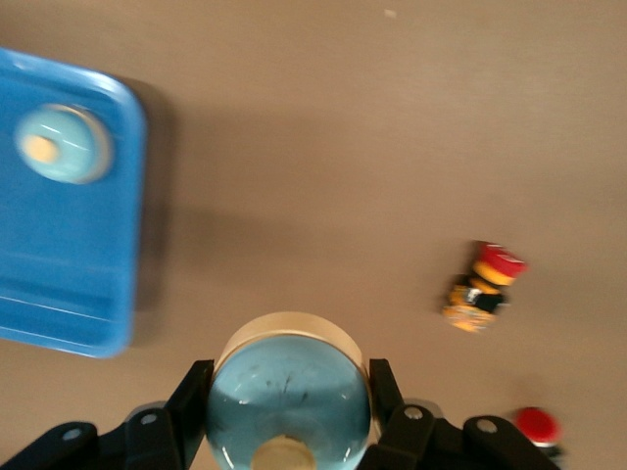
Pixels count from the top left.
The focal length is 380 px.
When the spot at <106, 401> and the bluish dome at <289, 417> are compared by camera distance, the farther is the spot at <106, 401>.
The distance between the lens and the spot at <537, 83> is 29.6 cm.
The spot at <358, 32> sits 29.1 cm from the camera.
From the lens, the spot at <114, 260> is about 36.1 cm away.
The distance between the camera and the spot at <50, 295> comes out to 37.7 cm.
